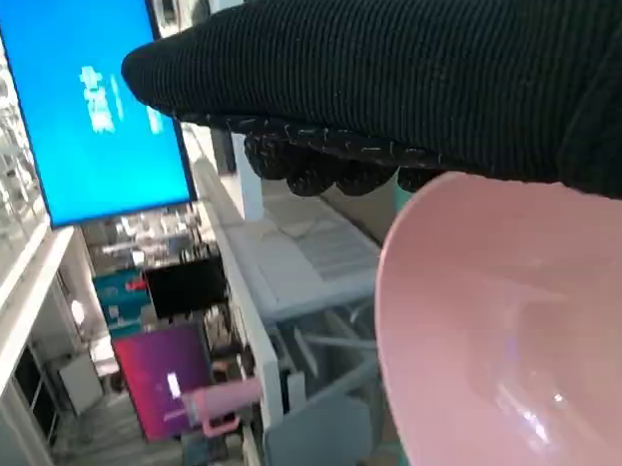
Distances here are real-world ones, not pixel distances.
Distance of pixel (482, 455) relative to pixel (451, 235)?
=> Around 9.8cm, point to point.
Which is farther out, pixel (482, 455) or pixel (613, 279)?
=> That would be pixel (482, 455).
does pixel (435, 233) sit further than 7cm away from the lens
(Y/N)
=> Y.
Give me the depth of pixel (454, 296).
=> It's 17.6cm away.
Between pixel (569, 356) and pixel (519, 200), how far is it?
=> About 7.2cm, straight-line.
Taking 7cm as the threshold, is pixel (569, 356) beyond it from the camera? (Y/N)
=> Y.
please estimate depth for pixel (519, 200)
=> Somewhere near 14.2cm.
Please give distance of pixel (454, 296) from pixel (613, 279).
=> Close to 5.8cm.
